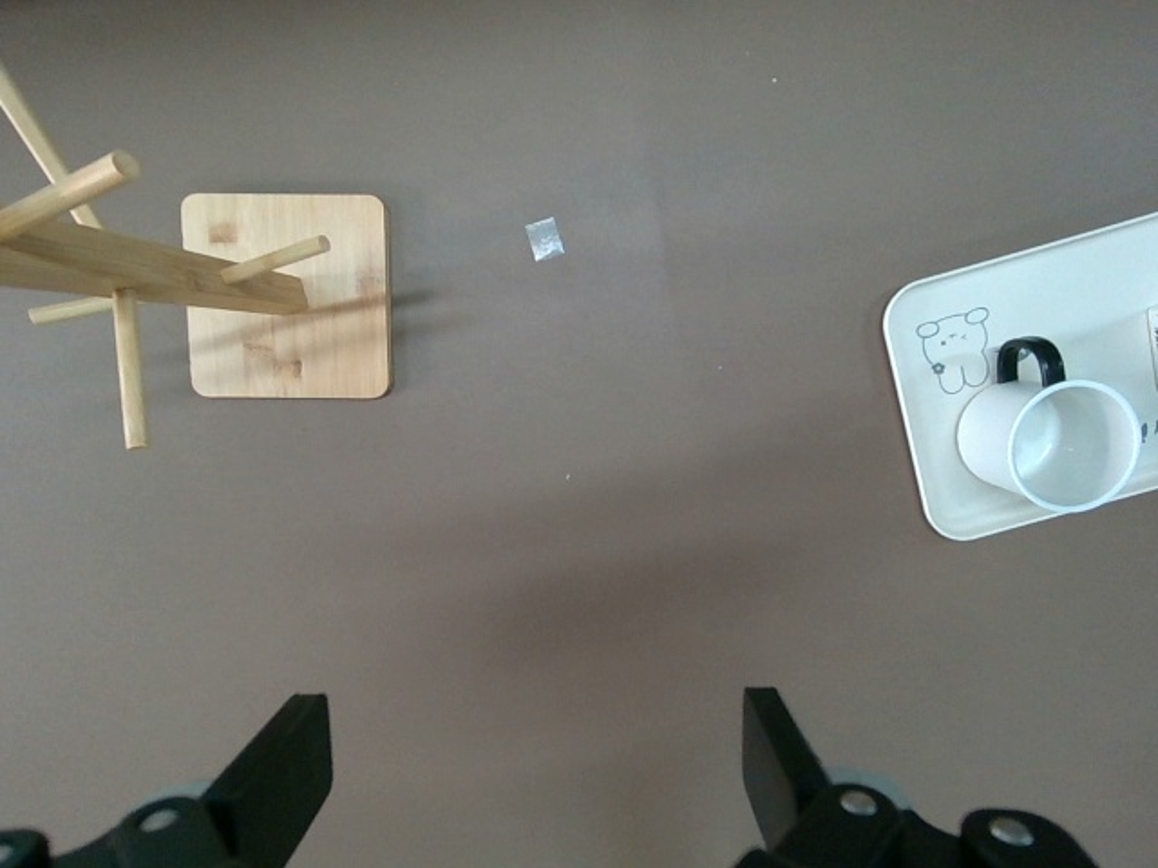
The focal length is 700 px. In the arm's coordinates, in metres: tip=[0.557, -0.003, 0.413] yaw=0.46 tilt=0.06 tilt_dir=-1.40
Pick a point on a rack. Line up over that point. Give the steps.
Rack: pixel (286, 299)
Going straight down, the gripper lands at: (581, 443)
Error right in the picture ≈ -0.214 m
Error up in the picture ≈ 0.120 m
Picture right, in the arm's axes = (cos(yaw), sin(yaw)) = (cos(0.46), sin(0.46)) = (0.896, 0.444)
Picture up, in the arm's axes = (-sin(yaw), cos(yaw)) = (-0.444, 0.896)
Move = error right × picture right + error up × picture up = -0.214 × (0.896, 0.444) + 0.120 × (-0.444, 0.896) = (-0.245, 0.013) m
Goal = tip + move = (0.557, -0.003) + (-0.245, 0.013) = (0.312, 0.010) m
Distance to move = √((-0.245)² + 0.013²) = 0.245 m
Lined up before moving (within 0.02 m)? 0.245 ≥ 0.02, so no
